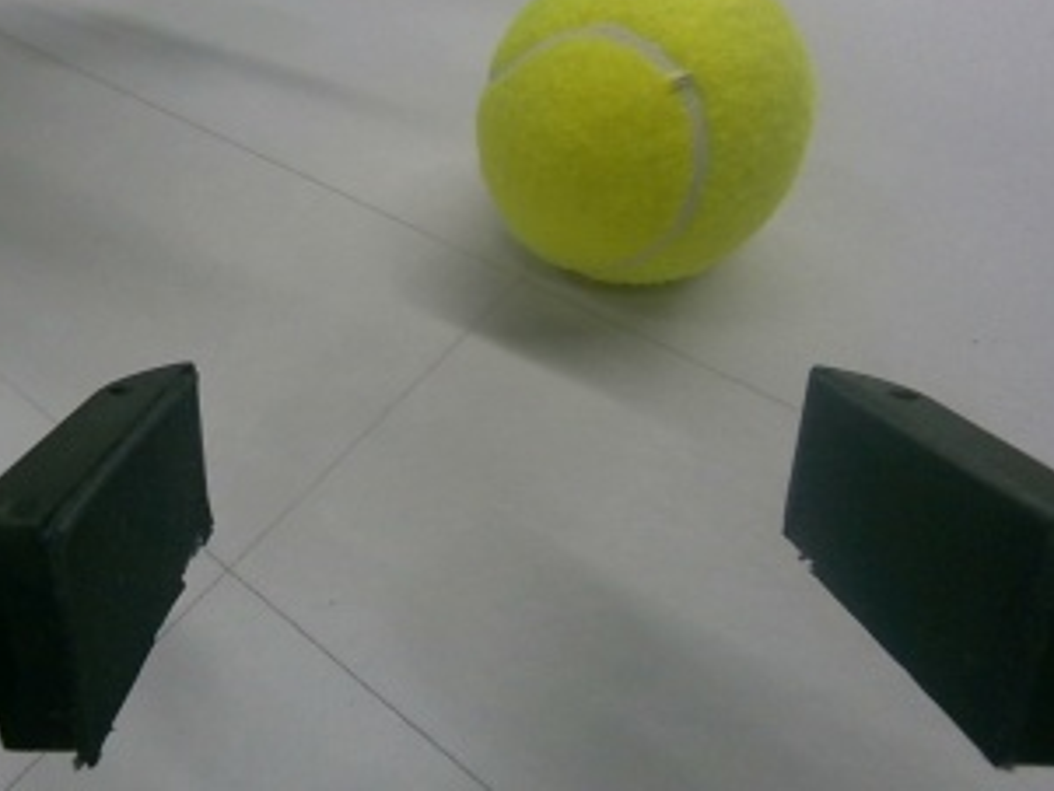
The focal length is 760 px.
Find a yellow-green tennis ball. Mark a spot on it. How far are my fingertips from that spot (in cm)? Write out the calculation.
Where the fingertips would meet: pixel (486, 414), depth ≈ 11.2 cm
Yellow-green tennis ball: pixel (646, 106), depth ≈ 13.1 cm
Ahead = object depth − fingertip depth = 13.1 − 11.2 = 1.9 cm
Right of the fingertips ≈ 2.9 cm
Down from the fingertips ≈ -5.2 cm
Total distance = √(ahead² + right² + down²) = √(1.9² + 2.9² + (-5.2)²) = 6.2 cm
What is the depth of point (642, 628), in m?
0.127
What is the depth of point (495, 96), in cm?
15.0
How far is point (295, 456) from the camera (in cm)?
15.2
